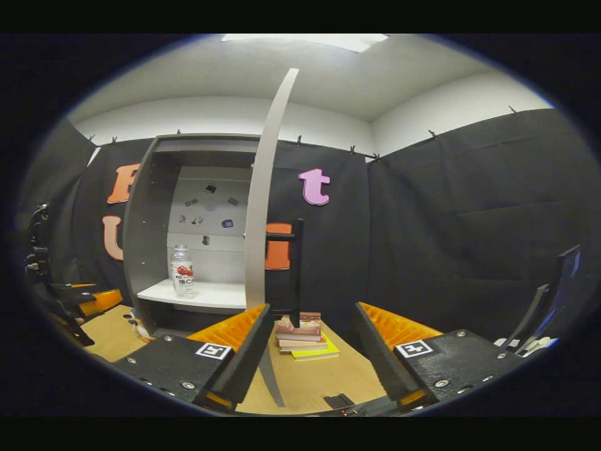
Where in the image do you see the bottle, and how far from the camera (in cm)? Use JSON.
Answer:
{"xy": [180, 270], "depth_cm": 45.8}

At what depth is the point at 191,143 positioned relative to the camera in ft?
1.594

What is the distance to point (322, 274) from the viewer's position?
101.1 cm

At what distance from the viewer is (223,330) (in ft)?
0.312

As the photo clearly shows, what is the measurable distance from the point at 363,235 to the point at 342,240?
0.148 m

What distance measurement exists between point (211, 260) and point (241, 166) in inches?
19.03

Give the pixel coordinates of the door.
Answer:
(260, 213)

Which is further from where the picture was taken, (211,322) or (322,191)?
(322,191)

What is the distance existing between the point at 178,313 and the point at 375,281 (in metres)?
1.102

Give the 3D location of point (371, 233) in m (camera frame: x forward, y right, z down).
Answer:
(1.153, 0.451, 0.051)

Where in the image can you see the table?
(335, 376)

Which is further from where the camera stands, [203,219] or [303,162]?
[303,162]

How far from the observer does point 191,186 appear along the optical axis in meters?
0.734

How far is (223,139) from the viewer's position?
516 mm

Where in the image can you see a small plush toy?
(138, 326)

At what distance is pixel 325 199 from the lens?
1.096 m

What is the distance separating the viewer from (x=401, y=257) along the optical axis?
91.2cm

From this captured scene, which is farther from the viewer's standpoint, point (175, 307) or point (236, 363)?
point (175, 307)

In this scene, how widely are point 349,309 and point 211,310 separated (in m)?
0.781

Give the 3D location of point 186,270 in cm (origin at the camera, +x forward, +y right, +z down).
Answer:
(47.3, -34.6, 14.2)

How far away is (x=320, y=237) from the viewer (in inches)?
41.11
